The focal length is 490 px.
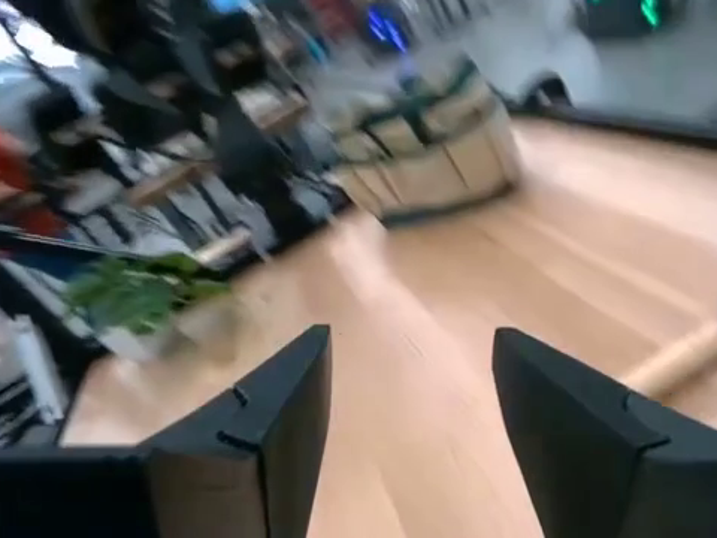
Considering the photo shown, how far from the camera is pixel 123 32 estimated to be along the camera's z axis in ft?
1.247

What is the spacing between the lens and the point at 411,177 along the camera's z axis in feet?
1.721

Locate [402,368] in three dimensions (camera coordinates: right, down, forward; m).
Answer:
(0.035, 0.078, 0.379)

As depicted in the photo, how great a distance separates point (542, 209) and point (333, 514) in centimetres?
32.6

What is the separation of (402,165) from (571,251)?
7.99 inches

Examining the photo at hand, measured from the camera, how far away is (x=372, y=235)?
1.955ft

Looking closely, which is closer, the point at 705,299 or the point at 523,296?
the point at 705,299

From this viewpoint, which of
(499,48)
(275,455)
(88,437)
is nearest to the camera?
(275,455)

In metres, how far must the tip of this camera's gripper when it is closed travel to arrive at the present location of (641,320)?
0.260

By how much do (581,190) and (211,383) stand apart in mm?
414

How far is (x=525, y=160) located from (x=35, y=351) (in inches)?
26.08

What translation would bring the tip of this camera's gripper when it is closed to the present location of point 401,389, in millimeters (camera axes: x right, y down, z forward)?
(18, 72, 253)

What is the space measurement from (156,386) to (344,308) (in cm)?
24.1

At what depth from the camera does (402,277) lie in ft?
1.593

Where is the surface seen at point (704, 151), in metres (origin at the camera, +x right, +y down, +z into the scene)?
(0.304, -0.103, 0.411)

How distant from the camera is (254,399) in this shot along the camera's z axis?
0.234 ft

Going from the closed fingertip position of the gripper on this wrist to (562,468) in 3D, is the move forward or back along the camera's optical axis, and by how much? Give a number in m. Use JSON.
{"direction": "back", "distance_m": 0.035}

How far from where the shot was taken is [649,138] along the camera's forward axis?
0.471 m

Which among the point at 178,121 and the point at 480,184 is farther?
the point at 480,184

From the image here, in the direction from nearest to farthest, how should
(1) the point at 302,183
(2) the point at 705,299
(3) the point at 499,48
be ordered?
(2) the point at 705,299, (1) the point at 302,183, (3) the point at 499,48

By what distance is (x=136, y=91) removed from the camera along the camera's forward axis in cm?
38.1

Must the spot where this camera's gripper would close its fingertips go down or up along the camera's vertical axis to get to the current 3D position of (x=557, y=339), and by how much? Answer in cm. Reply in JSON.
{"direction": "down", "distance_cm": 3.1}

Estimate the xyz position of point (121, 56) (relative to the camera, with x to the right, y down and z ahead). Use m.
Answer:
(-0.183, -0.165, 0.376)

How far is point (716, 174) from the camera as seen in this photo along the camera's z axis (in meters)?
0.381

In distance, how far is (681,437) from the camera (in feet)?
0.193

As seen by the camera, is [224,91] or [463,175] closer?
[224,91]

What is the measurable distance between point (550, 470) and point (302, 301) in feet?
1.561
